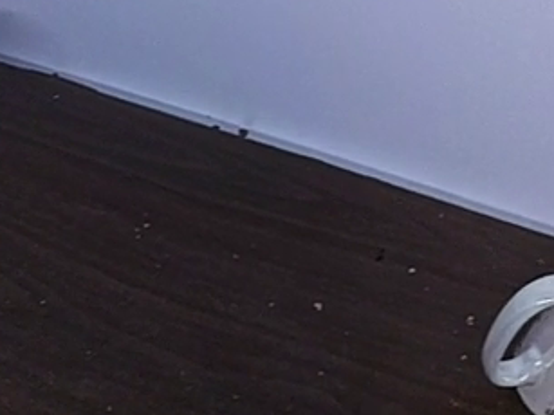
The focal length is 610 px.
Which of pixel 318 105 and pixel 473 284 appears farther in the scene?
pixel 318 105

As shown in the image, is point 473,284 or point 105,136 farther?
point 105,136

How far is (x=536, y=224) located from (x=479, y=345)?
0.181 m

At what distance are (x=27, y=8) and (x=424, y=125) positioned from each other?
0.409 meters

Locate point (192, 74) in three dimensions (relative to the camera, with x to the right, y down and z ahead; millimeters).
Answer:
(-80, -124, 561)

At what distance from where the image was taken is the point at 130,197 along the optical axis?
460 mm

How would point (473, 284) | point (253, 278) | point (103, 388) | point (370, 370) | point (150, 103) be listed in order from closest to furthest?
1. point (103, 388)
2. point (370, 370)
3. point (253, 278)
4. point (473, 284)
5. point (150, 103)

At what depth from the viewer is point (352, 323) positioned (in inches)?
15.92

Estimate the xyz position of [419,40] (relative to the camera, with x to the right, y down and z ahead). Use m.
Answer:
(0.118, -0.136, 0.481)

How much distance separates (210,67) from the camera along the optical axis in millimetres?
551

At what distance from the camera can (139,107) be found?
0.551 metres

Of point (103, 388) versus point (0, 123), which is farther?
point (0, 123)

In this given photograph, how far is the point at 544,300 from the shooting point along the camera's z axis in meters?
0.305

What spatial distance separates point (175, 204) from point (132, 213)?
0.115 ft

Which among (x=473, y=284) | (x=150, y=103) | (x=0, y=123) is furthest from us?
(x=150, y=103)

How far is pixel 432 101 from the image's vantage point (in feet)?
1.675

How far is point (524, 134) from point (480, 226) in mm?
90

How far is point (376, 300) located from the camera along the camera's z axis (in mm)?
425

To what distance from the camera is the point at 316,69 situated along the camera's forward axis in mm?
523

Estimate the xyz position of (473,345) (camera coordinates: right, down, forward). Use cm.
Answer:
(13.7, 9.7, 40.6)

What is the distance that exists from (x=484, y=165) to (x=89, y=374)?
378 millimetres

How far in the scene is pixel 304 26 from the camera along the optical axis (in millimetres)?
502

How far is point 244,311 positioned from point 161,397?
0.086m
